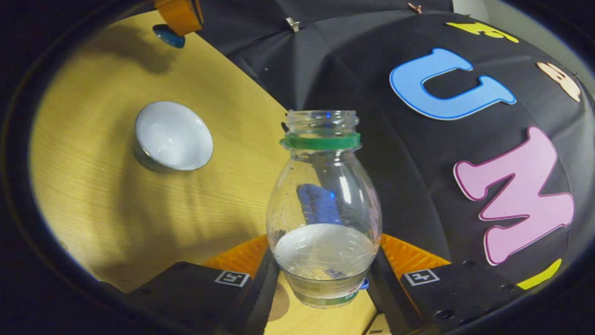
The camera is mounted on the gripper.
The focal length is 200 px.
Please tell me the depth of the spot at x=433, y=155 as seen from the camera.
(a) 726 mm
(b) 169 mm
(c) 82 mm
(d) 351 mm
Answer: d
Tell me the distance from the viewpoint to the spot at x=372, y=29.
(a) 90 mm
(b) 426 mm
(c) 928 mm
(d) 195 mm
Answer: b
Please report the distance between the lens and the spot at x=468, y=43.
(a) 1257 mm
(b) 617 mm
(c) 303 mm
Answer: c
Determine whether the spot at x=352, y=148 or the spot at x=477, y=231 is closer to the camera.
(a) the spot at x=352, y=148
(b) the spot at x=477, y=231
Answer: a
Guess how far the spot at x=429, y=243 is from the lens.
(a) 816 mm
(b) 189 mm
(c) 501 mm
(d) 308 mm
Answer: d
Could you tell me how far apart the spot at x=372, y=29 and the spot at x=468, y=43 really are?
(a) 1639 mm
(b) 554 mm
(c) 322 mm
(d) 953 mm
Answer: c
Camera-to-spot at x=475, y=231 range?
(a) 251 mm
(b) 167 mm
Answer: a
